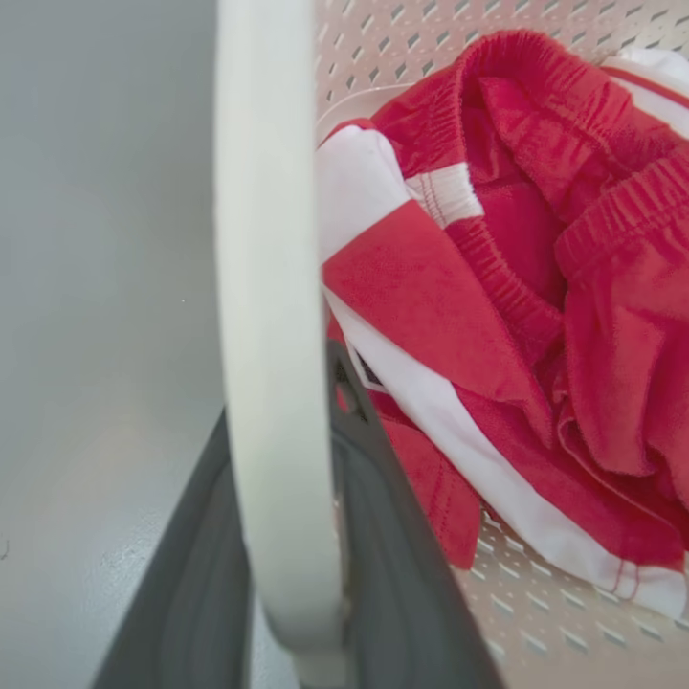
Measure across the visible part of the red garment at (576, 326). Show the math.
True size ≈ 12.8 cm
Edges: (512, 525), (646, 115)
Size in pixels = √((646 − 512)² + (525 − 115)²) = 431 px
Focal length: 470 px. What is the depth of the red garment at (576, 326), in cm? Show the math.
Distance from the camera = focal length × true size / size in pixels = 470 × 12.8 / 431 = 14.0 cm
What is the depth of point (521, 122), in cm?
14.1
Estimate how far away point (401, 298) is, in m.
0.136
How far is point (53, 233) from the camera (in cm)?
20.0
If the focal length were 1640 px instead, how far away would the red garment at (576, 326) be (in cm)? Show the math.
Distance from the camera = focal length × true size / size in pixels = 1640 × 12.8 / 431 = 48.7 cm
